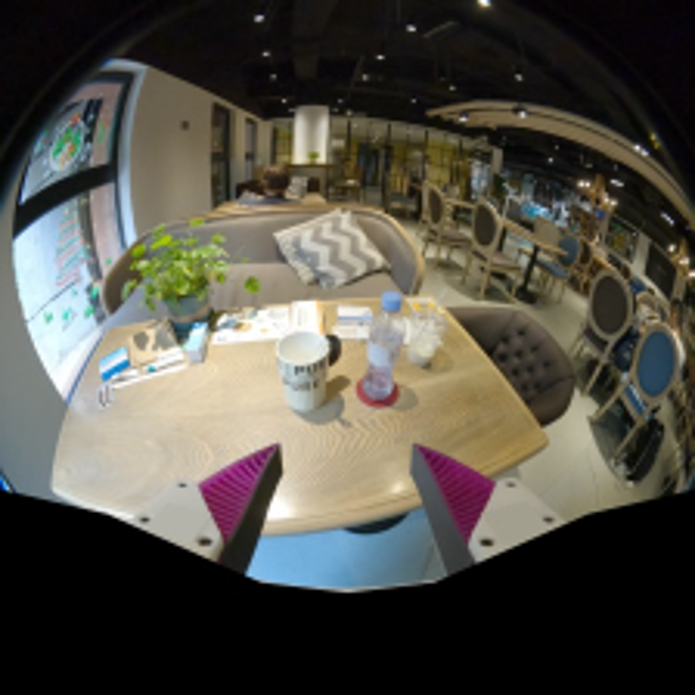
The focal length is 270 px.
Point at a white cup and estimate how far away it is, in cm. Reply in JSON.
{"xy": [305, 386], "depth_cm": 45.0}
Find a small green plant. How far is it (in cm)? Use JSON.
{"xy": [169, 268], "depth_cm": 53.9}
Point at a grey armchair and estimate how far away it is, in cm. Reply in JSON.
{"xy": [532, 361], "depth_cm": 87.2}
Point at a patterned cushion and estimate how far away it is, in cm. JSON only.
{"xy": [339, 255], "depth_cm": 139.1}
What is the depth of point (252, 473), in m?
0.109
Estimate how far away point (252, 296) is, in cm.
127.9
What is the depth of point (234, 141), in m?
3.365
